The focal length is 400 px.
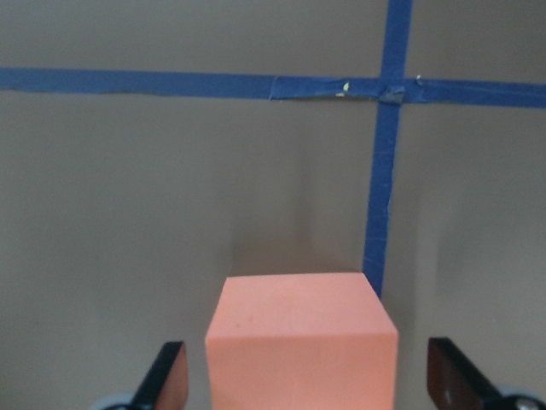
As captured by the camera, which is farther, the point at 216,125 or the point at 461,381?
the point at 216,125

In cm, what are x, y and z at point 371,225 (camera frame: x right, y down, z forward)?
(4.3, 0.8, 17.4)

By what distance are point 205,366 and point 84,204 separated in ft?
0.305

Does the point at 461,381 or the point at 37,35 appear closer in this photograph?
the point at 461,381

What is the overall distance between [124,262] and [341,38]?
0.135 metres

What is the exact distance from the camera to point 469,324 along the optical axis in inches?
7.16

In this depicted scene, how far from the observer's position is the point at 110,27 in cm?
16.2

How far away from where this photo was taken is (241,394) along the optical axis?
12.3 centimetres

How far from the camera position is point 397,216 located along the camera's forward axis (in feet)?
0.570

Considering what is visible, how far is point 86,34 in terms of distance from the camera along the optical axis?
0.534ft

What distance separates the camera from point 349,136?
0.168 metres

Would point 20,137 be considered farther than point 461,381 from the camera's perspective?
Yes

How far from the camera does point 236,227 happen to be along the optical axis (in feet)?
0.576

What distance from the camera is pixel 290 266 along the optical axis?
178mm

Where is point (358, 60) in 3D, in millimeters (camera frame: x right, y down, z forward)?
(35, -60, 163)

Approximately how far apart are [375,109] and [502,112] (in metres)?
0.053

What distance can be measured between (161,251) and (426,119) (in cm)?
12.8

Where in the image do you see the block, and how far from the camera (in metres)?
[300, 337], 0.120 metres
